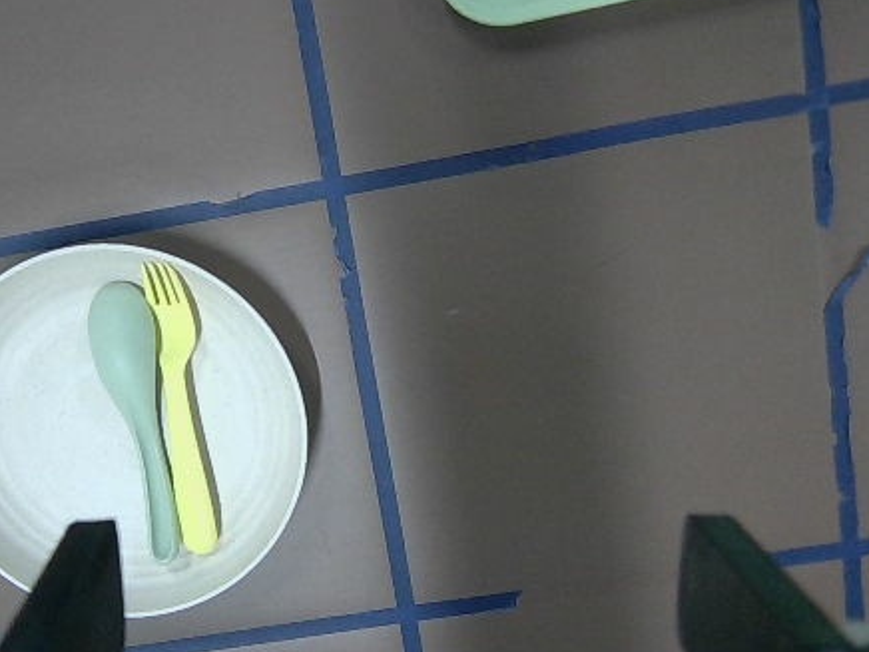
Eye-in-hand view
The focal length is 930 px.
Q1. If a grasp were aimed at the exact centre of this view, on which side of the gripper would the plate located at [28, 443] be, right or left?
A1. Left

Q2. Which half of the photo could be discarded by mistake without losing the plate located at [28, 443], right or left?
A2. Right

